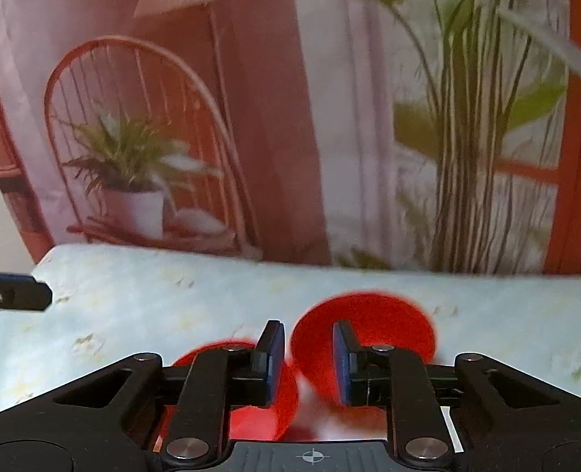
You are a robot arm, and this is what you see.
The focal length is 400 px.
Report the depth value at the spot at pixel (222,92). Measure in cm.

47.8

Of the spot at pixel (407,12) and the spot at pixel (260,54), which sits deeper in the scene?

spot at pixel (260,54)

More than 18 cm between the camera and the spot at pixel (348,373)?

No.

